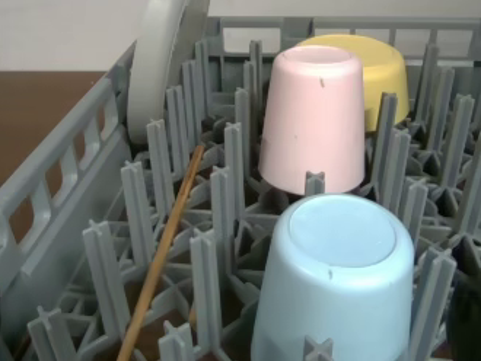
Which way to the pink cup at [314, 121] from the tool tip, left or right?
right
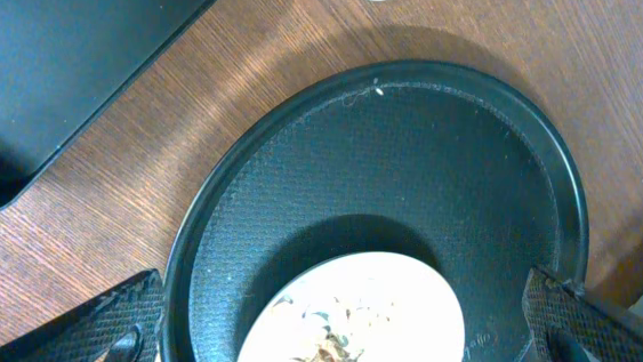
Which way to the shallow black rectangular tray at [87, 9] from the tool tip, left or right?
left
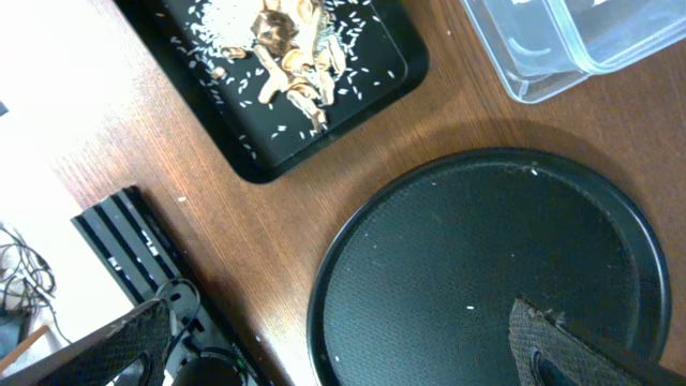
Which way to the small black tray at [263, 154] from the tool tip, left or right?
left
